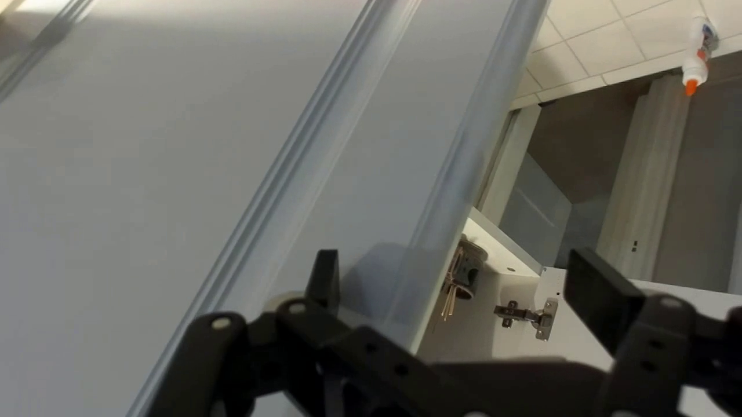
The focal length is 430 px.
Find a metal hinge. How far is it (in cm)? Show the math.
Position in the image: (533, 317)
Edges: (497, 305), (553, 320)
Size in the image = √((553 − 497)² + (320 − 305)²) = 58 px
Physical size ≈ 8.7 cm
Depth = focal length × physical size ÷ size in the image = 430 × 8.7 ÷ 58 = 64.5 cm
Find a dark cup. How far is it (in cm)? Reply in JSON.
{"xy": [466, 269], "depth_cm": 67.5}
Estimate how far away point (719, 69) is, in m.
1.642
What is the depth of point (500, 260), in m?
0.700
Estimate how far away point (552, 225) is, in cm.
277.7
